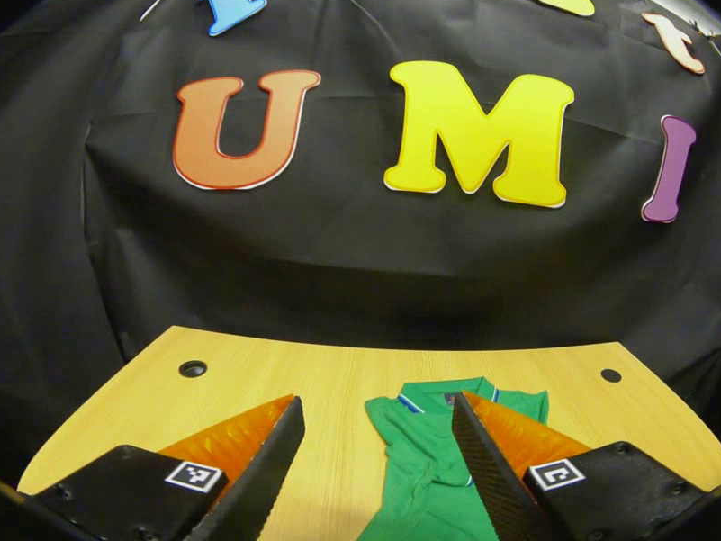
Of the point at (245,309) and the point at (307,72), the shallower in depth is the point at (307,72).
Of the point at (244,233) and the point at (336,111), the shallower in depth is the point at (336,111).
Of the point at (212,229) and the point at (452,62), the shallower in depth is the point at (452,62).
